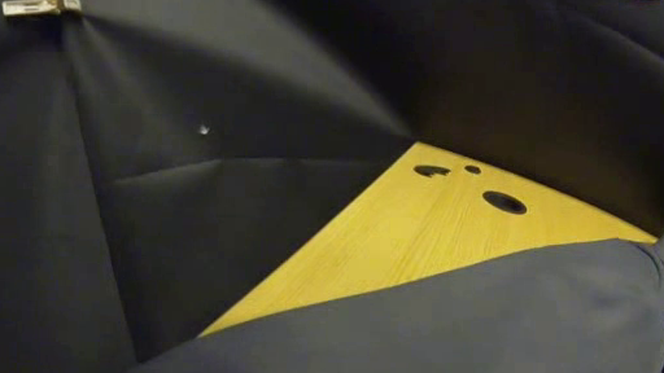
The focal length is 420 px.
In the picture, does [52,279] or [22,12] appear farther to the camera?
[52,279]

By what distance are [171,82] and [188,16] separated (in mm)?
106

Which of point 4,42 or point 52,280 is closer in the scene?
point 4,42

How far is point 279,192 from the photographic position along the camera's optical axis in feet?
1.951

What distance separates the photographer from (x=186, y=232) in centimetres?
54.6

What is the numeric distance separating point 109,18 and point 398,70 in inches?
14.59

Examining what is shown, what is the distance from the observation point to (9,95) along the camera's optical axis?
0.358 m

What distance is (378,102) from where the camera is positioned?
0.579 metres

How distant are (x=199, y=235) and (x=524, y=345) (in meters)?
0.455

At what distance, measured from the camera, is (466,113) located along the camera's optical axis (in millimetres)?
546

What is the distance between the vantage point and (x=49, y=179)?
41.2 centimetres

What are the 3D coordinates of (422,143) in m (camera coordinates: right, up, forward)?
(0.137, 0.077, 0.614)

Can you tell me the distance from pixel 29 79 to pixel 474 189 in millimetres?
529

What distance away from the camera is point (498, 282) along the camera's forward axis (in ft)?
0.966

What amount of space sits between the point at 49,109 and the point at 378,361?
1.488 feet

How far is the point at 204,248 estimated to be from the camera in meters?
0.565

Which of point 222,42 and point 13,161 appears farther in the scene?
point 222,42

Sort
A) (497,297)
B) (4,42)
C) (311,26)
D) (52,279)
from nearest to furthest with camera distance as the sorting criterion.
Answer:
(497,297) < (4,42) < (52,279) < (311,26)

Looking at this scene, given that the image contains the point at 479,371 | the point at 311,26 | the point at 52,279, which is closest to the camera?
the point at 479,371

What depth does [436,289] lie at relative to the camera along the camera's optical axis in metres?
0.274

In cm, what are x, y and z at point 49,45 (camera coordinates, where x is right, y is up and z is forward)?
(-30.1, 21.3, 38.7)

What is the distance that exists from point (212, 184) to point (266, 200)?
0.084 m

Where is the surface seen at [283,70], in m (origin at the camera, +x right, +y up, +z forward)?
(-0.053, 0.177, 0.541)
